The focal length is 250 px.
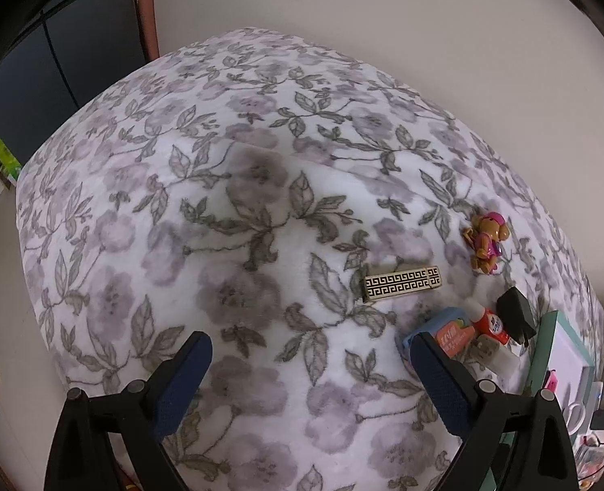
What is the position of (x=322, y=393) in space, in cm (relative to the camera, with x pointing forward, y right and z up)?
(17.1, 1.5, -11.5)

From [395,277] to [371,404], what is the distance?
11.1 centimetres

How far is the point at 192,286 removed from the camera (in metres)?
0.196

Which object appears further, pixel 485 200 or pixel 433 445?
pixel 485 200

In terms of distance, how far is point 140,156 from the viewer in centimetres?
25.2

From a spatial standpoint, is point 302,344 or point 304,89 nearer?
point 302,344

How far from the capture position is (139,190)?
0.231 m

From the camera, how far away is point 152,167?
24.5cm

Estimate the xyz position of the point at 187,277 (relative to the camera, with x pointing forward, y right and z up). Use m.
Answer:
(0.199, -0.100, -0.027)

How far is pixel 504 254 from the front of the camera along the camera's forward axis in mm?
243

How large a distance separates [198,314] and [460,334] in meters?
0.227

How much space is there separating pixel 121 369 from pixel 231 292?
130mm

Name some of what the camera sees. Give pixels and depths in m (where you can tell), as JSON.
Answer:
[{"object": "dark cabinet", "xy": [47, 67]}, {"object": "gold patterned bar", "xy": [402, 284], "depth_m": 0.199}, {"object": "red tube", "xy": [491, 322], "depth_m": 0.187}, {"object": "black plug", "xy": [515, 312], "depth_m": 0.177}, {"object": "orange pack", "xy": [448, 335], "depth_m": 0.177}]

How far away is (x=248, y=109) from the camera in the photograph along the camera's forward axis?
0.296 metres

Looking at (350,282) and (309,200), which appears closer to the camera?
(350,282)

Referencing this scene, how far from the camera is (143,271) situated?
7.72 inches

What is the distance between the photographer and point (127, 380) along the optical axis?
0.154 m

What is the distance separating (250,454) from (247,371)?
73 millimetres
